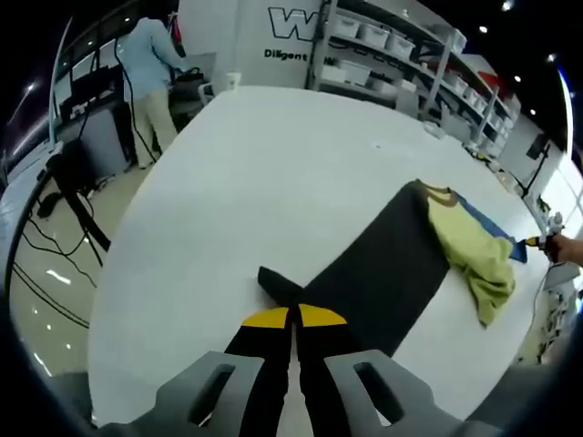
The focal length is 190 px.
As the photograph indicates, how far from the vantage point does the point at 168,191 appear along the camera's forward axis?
0.242 m

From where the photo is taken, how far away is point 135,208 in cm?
21.0

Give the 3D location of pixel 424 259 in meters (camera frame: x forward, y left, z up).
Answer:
(0.207, -0.169, -0.055)

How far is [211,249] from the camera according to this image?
0.196 metres

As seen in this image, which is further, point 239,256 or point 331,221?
point 331,221

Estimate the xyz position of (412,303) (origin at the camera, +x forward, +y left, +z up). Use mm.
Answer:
(165, -125, -92)

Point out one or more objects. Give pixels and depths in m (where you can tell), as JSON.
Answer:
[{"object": "white table", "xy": [264, 164], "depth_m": 0.311}, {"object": "yellow-and-blue garment", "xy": [474, 250]}, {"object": "dark template sheet", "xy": [383, 269], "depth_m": 0.190}]

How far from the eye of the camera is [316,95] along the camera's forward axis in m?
0.757

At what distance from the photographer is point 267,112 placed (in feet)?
1.612

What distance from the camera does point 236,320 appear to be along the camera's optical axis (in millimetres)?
153

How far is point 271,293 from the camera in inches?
5.95

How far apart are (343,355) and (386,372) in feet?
0.060

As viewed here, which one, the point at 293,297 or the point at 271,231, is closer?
the point at 293,297

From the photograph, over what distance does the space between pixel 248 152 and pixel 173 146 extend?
0.172m

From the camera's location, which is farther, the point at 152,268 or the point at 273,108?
the point at 273,108

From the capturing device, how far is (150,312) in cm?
13.4

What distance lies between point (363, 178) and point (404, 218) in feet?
0.364

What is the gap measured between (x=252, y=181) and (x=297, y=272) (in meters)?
0.153
